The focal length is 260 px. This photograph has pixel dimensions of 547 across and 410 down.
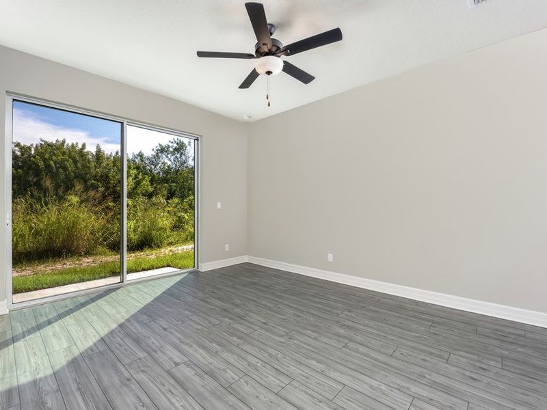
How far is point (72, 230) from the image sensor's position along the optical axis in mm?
3350

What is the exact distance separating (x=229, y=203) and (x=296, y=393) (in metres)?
3.78

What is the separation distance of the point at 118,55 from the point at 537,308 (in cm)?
518

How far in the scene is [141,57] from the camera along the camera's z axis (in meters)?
3.00

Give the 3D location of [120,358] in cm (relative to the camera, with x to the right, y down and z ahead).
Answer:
(-119, 119, 202)

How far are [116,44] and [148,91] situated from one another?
3.98ft

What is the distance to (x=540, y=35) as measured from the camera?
2592 millimetres

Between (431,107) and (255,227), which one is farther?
(255,227)

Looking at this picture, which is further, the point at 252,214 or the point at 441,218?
the point at 252,214

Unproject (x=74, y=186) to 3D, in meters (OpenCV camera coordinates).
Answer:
(-2.58, -0.24, 3.35)

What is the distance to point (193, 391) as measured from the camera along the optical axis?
1679mm

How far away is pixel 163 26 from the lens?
248 cm

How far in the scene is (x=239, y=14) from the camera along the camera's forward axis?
2.32 metres

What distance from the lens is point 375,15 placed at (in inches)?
92.0

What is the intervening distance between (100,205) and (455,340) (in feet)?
14.3

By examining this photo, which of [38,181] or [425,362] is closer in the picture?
[425,362]

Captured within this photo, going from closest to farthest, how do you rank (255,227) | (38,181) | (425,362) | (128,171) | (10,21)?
1. (425,362)
2. (10,21)
3. (38,181)
4. (128,171)
5. (255,227)

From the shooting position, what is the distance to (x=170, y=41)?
269 centimetres

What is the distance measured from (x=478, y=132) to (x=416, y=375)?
8.51 feet

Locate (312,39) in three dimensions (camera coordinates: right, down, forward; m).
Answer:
(0.32, -1.38, 2.18)

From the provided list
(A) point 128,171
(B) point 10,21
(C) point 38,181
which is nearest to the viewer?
(B) point 10,21

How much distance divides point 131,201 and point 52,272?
1.28 m

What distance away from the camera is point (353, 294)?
3.48 m
